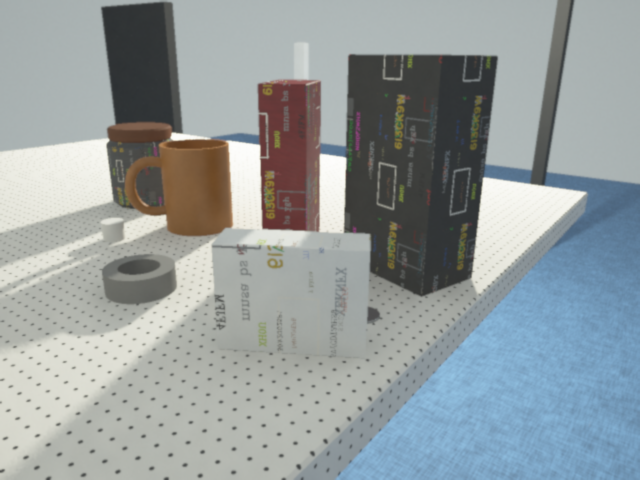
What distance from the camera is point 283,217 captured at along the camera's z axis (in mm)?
450

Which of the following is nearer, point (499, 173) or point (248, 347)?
point (248, 347)

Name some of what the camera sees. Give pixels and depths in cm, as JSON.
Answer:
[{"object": "box", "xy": [417, 163], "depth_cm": 37.3}, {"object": "cap", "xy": [113, 230], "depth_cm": 50.4}]

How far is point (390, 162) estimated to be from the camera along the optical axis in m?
0.395

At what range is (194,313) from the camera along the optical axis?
0.369 meters

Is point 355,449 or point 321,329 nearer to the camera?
point 355,449

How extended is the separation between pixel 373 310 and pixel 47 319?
0.230m

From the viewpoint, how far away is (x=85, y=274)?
0.433 metres

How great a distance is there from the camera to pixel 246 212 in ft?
1.996

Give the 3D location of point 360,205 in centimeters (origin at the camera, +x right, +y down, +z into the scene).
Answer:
(3.4, -2.9, 43.4)

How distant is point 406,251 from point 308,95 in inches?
5.93

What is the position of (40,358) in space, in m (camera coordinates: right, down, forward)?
(-0.170, 0.072, 0.313)

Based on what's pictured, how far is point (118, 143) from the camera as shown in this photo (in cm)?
59.1

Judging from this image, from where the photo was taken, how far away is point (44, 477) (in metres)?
0.225

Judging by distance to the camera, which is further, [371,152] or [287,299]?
[371,152]

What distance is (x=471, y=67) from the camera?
35.8 centimetres

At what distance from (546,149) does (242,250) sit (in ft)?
7.717

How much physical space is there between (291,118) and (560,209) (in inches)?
15.33
